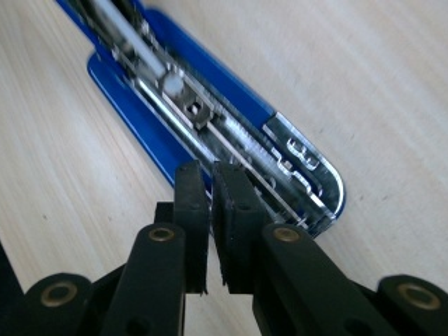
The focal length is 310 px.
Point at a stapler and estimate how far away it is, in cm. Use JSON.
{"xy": [196, 116], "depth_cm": 11.8}
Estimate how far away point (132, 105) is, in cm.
14.8
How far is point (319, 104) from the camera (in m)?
0.14
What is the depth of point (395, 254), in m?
0.13
